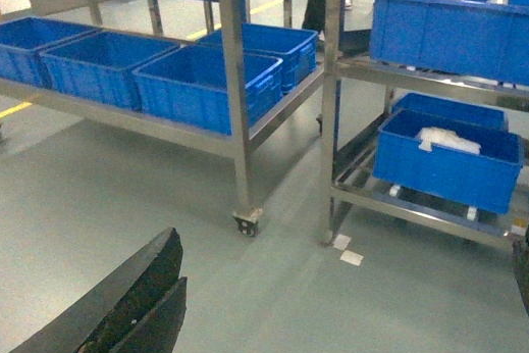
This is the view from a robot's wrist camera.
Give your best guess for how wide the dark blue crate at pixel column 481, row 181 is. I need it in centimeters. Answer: 40.7 cm
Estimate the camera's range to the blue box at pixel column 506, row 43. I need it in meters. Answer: 0.957 m
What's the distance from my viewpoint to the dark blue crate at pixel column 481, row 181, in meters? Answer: 1.201 m
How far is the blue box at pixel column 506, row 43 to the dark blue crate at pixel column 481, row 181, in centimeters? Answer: 42.5 cm
